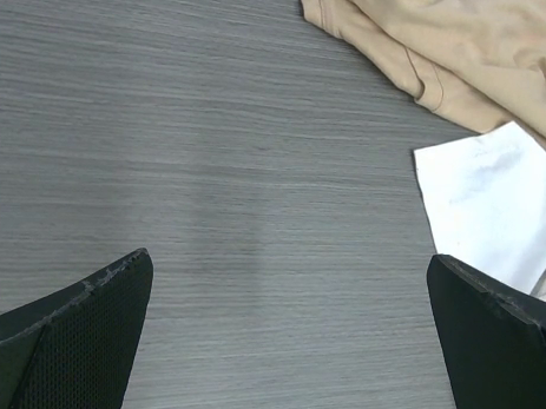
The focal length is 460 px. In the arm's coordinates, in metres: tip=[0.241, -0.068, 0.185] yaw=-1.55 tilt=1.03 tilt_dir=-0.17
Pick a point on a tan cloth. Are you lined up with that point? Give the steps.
Tan cloth: at (472, 11)
Going straight down, the gripper lands at: (219, 262)
Gap right in the picture ≈ 0.179 m
Gap up in the picture ≈ 0.186 m
Picture right, in the arm's axes = (cos(yaw), sin(yaw)) = (cos(-1.55), sin(-1.55)) = (0.021, -1.000)
Picture up, in the arm's axes = (-sin(yaw), cos(yaw)) = (1.000, 0.021)
Move = gap right × picture right + gap up × picture up = 0.179 × (0.021, -1.000) + 0.186 × (1.000, 0.021) = (0.190, -0.175) m
New position = tip + move = (0.241, -0.068) + (0.190, -0.175) = (0.431, -0.243) m
Distance to move = √(0.190² + (-0.175)²) = 0.258 m
Lined up (within 0.02 m)? 0.258 ≥ 0.02, so no
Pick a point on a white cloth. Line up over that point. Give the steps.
White cloth: at (506, 211)
Going straight down, the gripper lands at: (219, 262)
Gap right in the picture ≈ 0.237 m
Gap up in the picture ≈ 0.041 m
Picture right, in the arm's axes = (cos(yaw), sin(yaw)) = (cos(-1.55), sin(-1.55)) = (0.021, -1.000)
Picture up, in the arm's axes = (-sin(yaw), cos(yaw)) = (1.000, 0.021)
Move = gap right × picture right + gap up × picture up = 0.237 × (0.021, -1.000) + 0.041 × (1.000, 0.021) = (0.046, -0.236) m
New position = tip + move = (0.241, -0.068) + (0.046, -0.236) = (0.287, -0.304) m
Distance to move = √(0.046² + (-0.236)²) = 0.240 m
Lined up before moving (within 0.02 m)? 0.240 ≥ 0.02, so no
